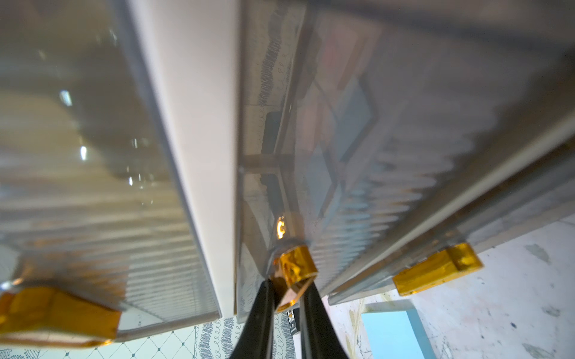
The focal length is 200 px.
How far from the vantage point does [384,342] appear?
202mm

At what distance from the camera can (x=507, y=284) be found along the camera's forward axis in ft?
0.39

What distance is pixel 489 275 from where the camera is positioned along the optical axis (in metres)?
0.13

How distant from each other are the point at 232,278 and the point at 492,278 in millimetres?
158

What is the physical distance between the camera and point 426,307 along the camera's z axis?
16.9cm

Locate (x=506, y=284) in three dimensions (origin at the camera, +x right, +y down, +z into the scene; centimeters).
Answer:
(13.2, 6.0, 11.9)

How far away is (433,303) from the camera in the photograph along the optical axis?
16.2 centimetres

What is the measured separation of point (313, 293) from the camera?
0.263 ft

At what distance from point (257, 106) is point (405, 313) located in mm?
214

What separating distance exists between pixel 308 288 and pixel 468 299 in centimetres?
13.4

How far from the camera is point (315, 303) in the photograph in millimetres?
74

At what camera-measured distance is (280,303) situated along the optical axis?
0.09 metres

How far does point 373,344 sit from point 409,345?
0.188 ft

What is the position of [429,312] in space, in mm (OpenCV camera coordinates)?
(120, 105, 166)

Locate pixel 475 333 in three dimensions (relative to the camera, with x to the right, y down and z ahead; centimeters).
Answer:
(12.9, 9.9, 13.6)

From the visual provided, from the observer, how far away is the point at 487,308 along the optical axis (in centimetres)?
12.8
